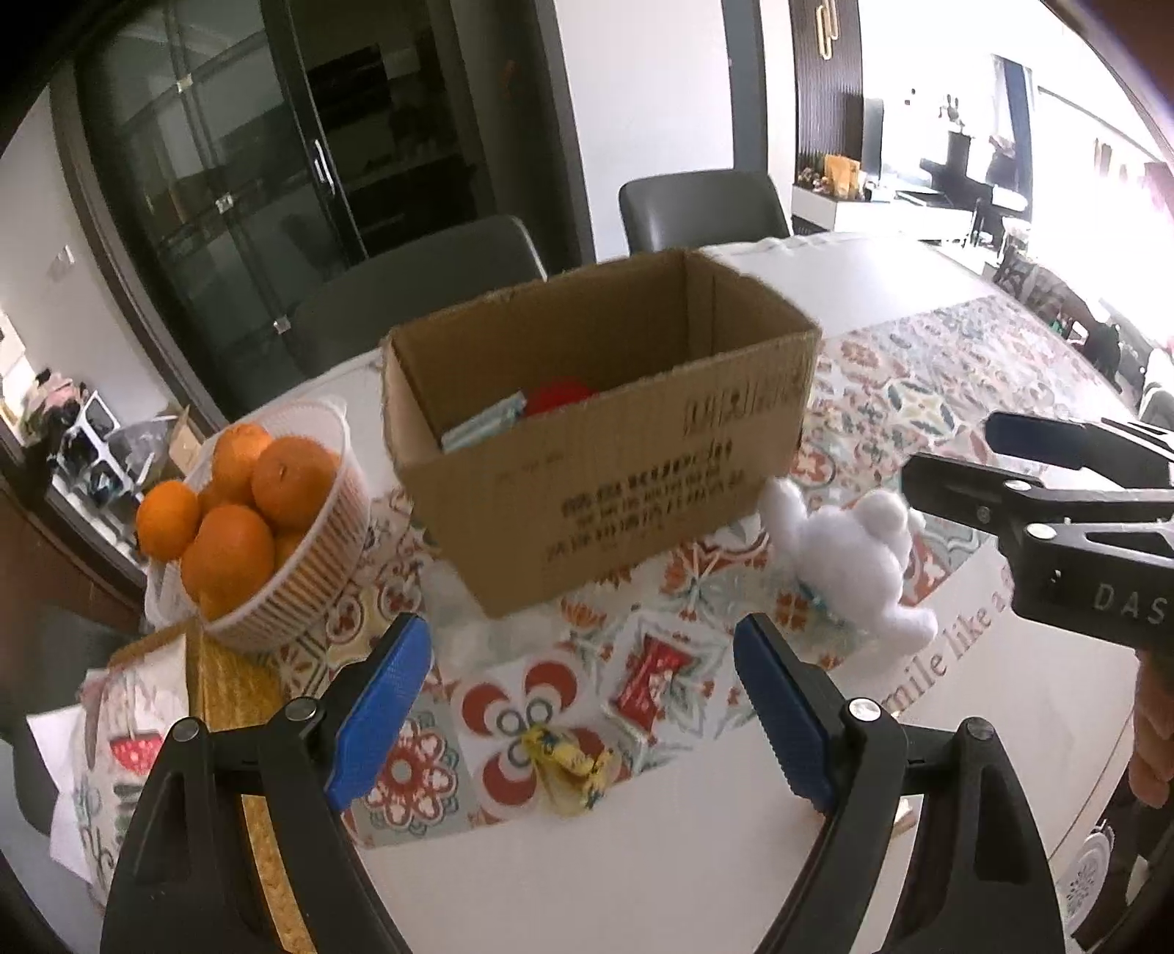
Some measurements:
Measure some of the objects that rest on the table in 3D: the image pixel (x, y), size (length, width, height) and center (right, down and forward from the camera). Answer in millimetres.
brown cardboard box: [702, 373], [241, 158, 154], [10, -39, 298] mm
yellow candy wrapper: [574, 781], [53, 45, 27], [-13, 163, 212] mm
red snack packet: [640, 698], [52, 30, 19], [37, 121, 245] mm

